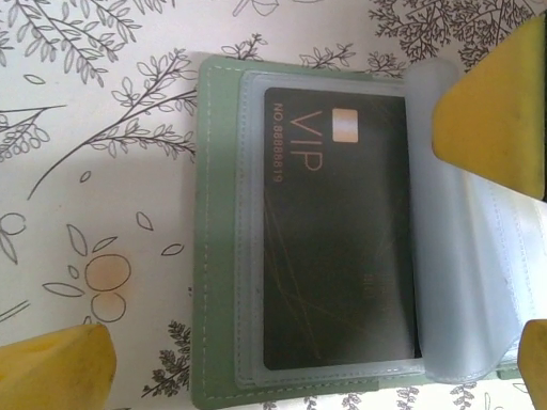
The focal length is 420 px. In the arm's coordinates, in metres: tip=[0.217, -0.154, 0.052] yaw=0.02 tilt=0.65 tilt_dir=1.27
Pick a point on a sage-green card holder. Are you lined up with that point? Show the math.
Sage-green card holder: at (218, 252)
Spot straight below the gripper: (294, 320)
Error right in the picture ≈ -0.023 m
Error up in the picture ≈ 0.020 m
Picture right, in the arm's axes = (cos(yaw), sin(yaw)) = (cos(0.02), sin(0.02)) = (1.000, 0.020)
Picture up, in the arm's axes = (-sin(yaw), cos(yaw)) = (-0.020, 1.000)
Move = error right · picture right + error up · picture up = -0.023 · (1.000, 0.020) + 0.020 · (-0.020, 1.000) = (-0.023, 0.020) m
Goal = tip + move = (0.217, -0.154) + (-0.023, 0.020) = (0.194, -0.134) m
Distance to move = √((-0.023)² + 0.020²) = 0.030 m
Lined up (within 0.02 m)? 0.030 ≥ 0.02, so no
